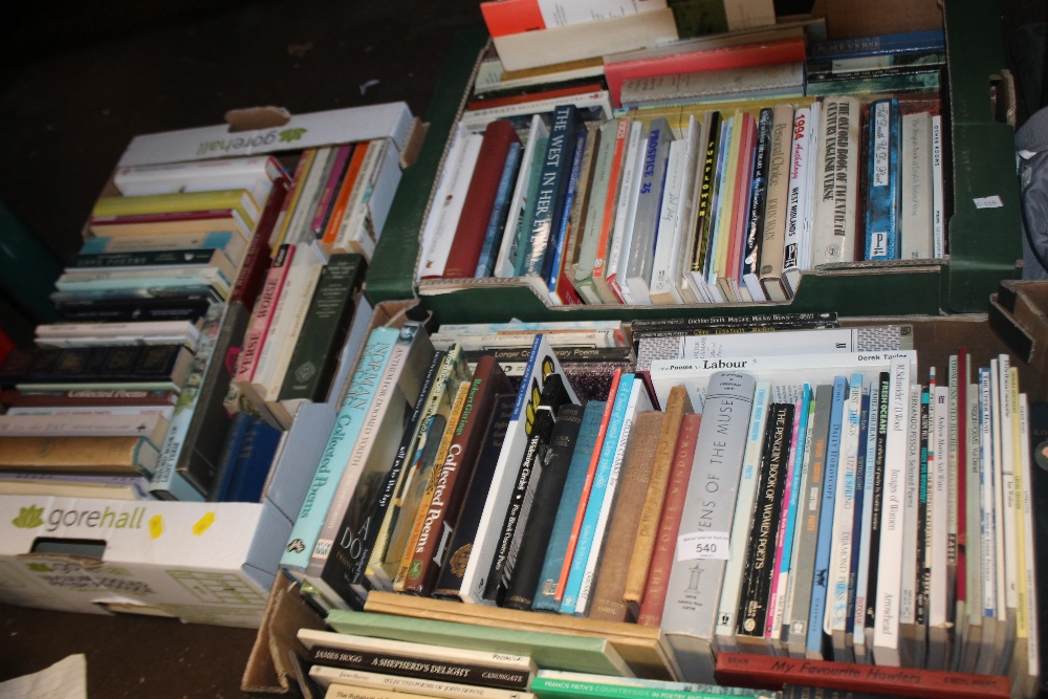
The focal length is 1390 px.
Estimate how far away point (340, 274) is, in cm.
140.2
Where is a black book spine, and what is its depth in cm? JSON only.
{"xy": [877, 502], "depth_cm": 105.4}
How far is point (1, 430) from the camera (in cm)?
137.8
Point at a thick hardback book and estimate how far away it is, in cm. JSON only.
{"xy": [706, 525], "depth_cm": 107.8}
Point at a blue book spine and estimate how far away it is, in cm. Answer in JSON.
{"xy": [825, 521], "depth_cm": 106.1}
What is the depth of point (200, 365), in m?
1.40
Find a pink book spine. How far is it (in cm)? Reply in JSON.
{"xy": [783, 518], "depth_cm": 107.3}
